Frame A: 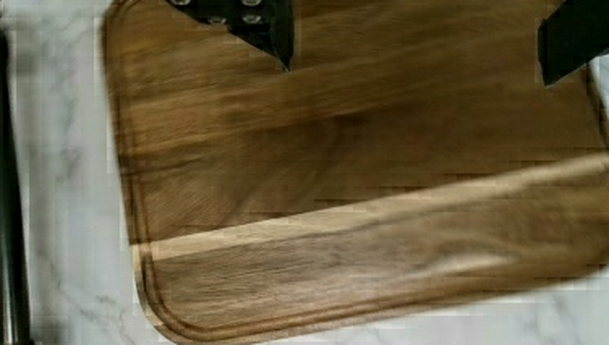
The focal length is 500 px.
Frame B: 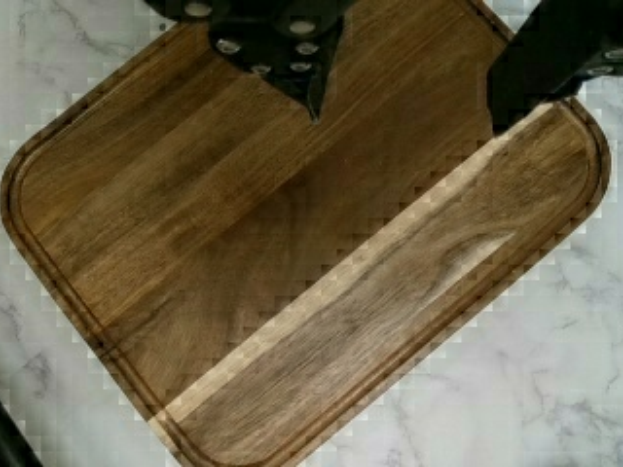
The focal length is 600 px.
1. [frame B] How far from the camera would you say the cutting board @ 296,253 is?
About 0.438 meters from the camera.
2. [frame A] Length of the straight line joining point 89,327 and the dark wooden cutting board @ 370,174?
roughly 0.251 meters
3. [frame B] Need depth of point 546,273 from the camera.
That's 0.450 meters.
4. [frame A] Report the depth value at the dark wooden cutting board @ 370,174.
Somewhere near 0.391 meters.
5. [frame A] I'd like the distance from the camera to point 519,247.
Its depth is about 0.380 meters.
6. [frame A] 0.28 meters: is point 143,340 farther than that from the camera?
Yes
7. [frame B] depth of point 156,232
Depth: 0.442 meters.
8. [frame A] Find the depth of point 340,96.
It's roughly 0.402 meters from the lens.
